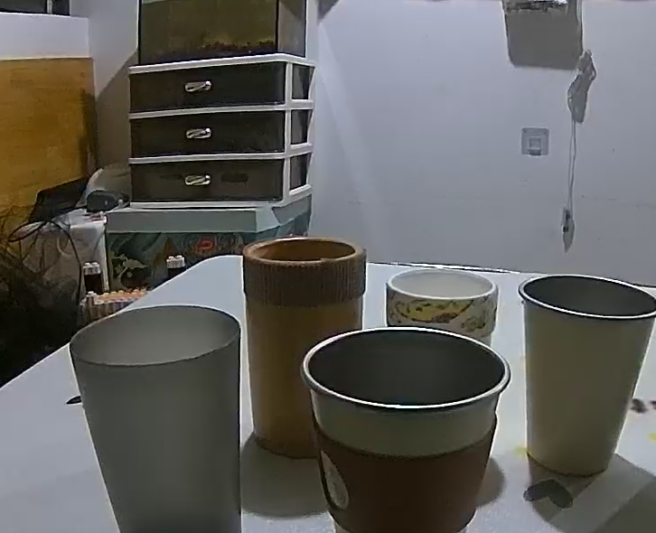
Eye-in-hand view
The camera is separated from the point at column 431, row 16 by 4.3 feet.
The camera is separated from the point at column 636, row 42 by 4.0 feet.
The camera is separated from the point at column 510, row 182 by 4.4 feet.
The camera is separated from the point at column 134, row 116 by 4.2 feet.
The camera is separated from the point at column 279, row 271 by 1.2 feet.
The camera is separated from the point at column 633, row 47 by 4.0 feet.
The camera sees the point at column 51, row 413 at a depth of 1.5 feet.
The actual distance between the point at column 633, row 47 and the point at column 510, row 182 is close to 1.3 feet.
